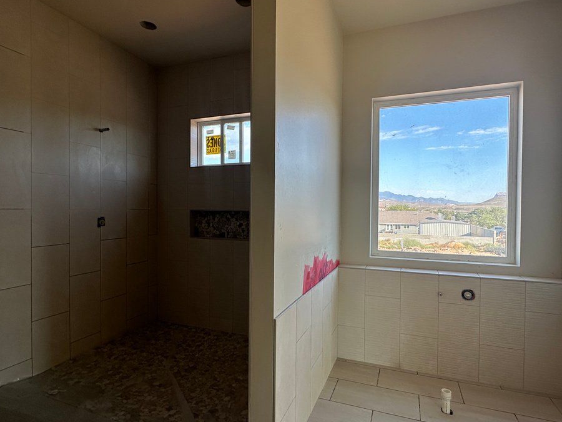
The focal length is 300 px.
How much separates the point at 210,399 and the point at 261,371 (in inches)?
34.7

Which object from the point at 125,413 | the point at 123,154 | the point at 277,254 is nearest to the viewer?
the point at 277,254

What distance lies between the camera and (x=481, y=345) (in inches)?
79.0

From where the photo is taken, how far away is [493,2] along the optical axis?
2003 mm

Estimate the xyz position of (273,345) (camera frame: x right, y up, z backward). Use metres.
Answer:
(-0.03, -0.58, -1.28)

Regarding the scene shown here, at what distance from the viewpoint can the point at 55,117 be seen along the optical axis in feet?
7.80

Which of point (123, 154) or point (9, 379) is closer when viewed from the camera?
point (9, 379)

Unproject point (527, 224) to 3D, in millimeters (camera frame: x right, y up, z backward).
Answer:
(1727, -96, -1990)

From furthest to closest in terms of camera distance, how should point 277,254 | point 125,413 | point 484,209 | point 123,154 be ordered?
point 123,154 → point 484,209 → point 125,413 → point 277,254

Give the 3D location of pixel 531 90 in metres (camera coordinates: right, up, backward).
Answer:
(1.74, 0.83, -1.98)

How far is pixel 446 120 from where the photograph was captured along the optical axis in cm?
225

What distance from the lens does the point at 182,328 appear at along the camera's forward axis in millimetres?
3123

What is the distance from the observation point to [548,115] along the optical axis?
1.94 metres

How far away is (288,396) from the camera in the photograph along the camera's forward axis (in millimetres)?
1416

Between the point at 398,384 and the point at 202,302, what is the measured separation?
1989 mm

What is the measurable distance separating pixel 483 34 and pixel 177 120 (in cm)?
282

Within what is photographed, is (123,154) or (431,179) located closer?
(431,179)

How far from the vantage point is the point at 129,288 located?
303cm

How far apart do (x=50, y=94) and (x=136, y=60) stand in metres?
1.02

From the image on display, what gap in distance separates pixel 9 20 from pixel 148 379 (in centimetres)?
264

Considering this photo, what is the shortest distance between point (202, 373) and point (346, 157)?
79.6 inches

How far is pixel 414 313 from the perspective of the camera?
7.11 feet

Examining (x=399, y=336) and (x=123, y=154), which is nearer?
(x=399, y=336)
